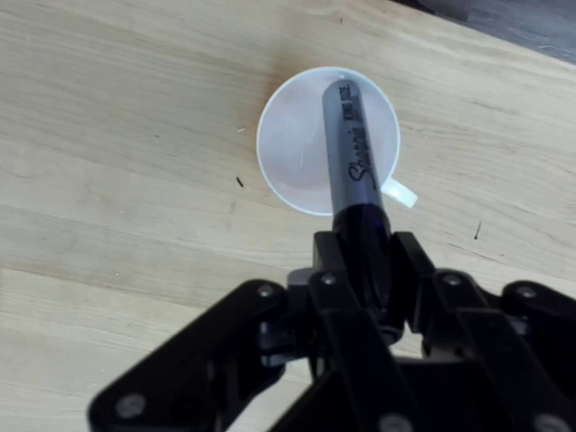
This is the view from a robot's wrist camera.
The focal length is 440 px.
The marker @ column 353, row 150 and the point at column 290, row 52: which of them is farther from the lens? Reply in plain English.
The point at column 290, row 52 is deeper.
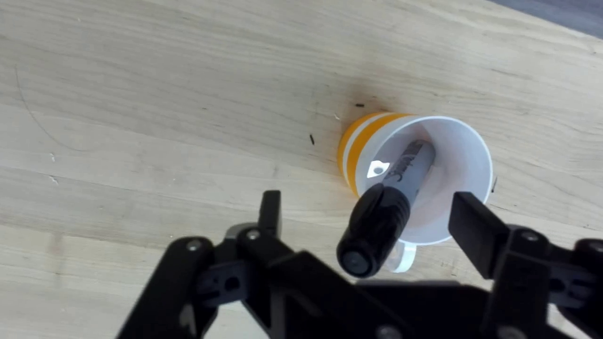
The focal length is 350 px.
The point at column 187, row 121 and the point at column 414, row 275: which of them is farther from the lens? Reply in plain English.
The point at column 414, row 275 is deeper.
